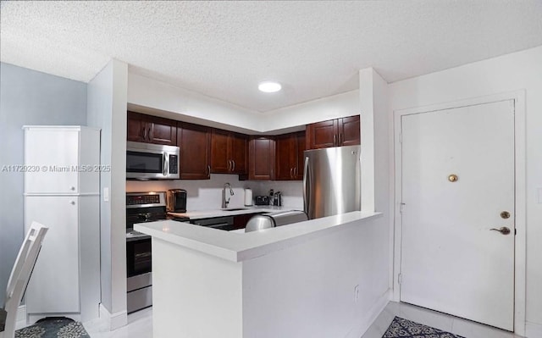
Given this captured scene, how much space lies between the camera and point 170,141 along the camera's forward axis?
2.90 m

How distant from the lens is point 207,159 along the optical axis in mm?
3254

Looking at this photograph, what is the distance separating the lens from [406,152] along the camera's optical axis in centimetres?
248

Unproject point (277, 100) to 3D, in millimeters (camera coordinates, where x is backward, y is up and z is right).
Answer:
(-3104, 817, 76)

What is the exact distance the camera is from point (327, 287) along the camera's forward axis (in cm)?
150

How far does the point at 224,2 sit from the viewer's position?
4.58 feet

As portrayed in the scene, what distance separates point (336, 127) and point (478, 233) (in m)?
1.57

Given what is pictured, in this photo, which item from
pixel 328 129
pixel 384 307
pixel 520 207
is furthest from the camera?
pixel 328 129

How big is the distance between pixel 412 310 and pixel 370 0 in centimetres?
244

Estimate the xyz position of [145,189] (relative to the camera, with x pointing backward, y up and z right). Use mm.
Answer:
(-2887, -225, -1393)

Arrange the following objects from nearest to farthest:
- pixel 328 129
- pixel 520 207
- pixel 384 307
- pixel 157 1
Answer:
pixel 157 1 → pixel 520 207 → pixel 384 307 → pixel 328 129

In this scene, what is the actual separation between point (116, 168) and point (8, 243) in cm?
86

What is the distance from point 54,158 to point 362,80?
2.60m

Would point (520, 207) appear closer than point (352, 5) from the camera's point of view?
No

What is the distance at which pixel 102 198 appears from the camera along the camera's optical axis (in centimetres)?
214

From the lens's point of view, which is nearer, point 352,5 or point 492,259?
point 352,5

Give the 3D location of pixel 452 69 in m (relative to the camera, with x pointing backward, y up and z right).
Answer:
(-2.23, 0.86, 1.55)

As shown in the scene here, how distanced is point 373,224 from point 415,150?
85 cm

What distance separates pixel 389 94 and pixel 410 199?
1.04m

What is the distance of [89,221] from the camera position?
2.12 meters

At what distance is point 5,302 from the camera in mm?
1377

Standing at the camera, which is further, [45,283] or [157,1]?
[45,283]

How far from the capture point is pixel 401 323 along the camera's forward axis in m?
2.09
